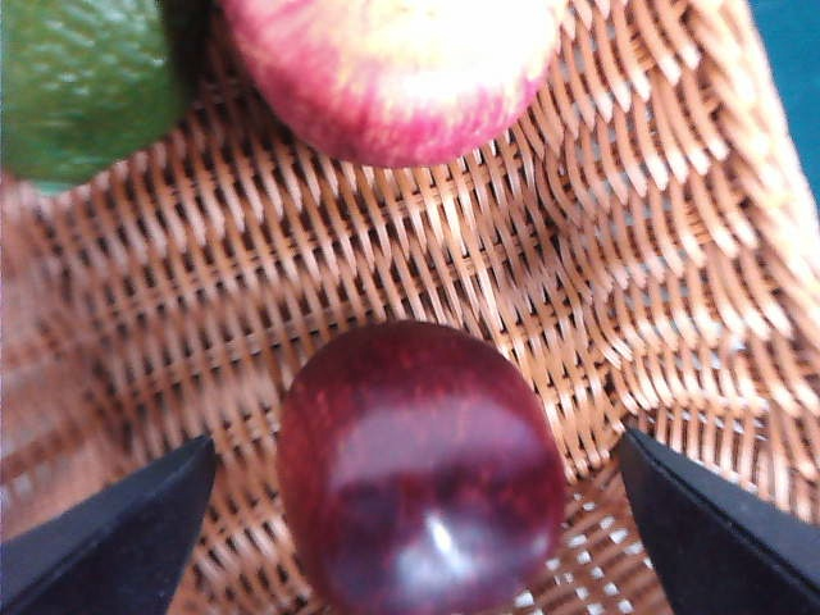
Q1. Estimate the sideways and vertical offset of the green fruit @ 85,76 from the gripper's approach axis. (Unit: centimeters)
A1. 6.5 cm left; 7.3 cm up.

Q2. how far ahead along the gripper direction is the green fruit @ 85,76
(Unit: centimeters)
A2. 1.6 cm.

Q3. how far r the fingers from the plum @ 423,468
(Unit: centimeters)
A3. 1.6 cm.

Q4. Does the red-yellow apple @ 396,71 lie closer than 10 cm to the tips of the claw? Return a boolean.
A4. True

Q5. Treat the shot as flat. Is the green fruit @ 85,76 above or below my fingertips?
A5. Above.

